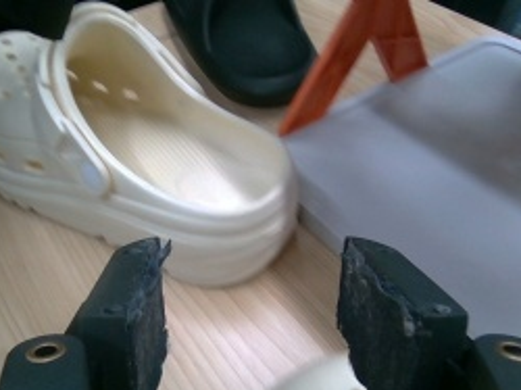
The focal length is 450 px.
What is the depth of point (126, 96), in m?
0.298
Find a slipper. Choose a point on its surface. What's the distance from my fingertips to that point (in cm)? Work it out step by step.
Where the fingertips would meet: pixel (251, 276), depth ≈ 11.2 cm
Slipper: pixel (111, 161), depth ≈ 22.8 cm
Forward = object depth − fingertip depth = 22.8 − 11.2 = 11.6 cm
Right of the fingertips ≈ -6.1 cm
Down from the fingertips ≈ -5.1 cm
Straight-line distance = √(forward² + right² + down²) = √(11.6² + (-6.1)² + (-5.1)²) = 14.1 cm
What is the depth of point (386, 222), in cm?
26.4
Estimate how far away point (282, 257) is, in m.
0.262
